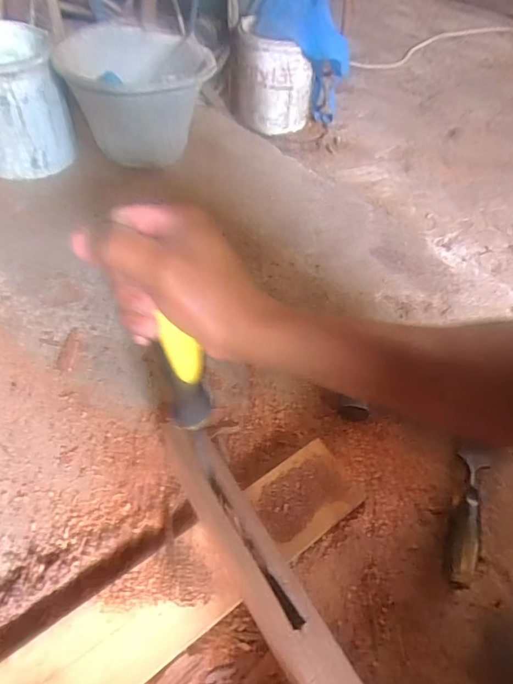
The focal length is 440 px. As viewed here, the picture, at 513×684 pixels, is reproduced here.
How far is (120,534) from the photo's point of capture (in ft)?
1.467

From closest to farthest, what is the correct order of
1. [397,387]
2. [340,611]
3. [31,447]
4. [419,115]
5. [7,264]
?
[397,387], [340,611], [31,447], [7,264], [419,115]

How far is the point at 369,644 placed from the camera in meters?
0.411

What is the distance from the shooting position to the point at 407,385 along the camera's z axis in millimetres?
279

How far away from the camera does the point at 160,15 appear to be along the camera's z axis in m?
1.155

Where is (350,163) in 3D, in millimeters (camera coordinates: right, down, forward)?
(212, -402, 991)

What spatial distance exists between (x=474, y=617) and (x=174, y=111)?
843 mm

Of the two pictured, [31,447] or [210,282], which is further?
[31,447]

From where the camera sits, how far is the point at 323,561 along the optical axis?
451 millimetres

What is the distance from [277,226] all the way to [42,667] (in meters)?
0.656

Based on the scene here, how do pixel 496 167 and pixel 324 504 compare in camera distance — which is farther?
pixel 496 167

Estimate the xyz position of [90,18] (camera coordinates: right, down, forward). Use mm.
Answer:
(-386, -755, 1024)

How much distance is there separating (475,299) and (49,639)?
0.702 m

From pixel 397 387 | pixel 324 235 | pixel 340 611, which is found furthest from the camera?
pixel 324 235

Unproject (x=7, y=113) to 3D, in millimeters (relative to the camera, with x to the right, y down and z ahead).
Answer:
(-408, -375, 720)

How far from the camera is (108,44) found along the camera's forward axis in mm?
811

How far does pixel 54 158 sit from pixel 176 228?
2.296 feet

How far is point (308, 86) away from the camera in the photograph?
3.247 ft

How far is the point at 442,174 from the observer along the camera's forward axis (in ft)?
3.328

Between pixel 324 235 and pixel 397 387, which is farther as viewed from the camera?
pixel 324 235

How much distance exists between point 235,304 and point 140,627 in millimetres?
315

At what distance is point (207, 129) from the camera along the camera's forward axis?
95.4 cm

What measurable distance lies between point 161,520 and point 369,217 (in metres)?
0.630
